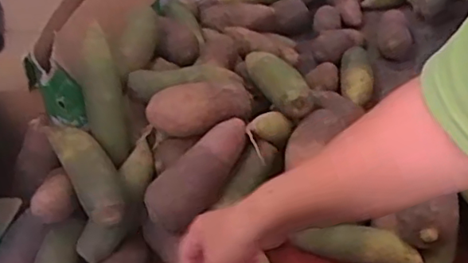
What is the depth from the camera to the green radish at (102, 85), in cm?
84.5
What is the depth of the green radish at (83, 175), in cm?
77.9
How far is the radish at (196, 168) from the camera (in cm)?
76.4
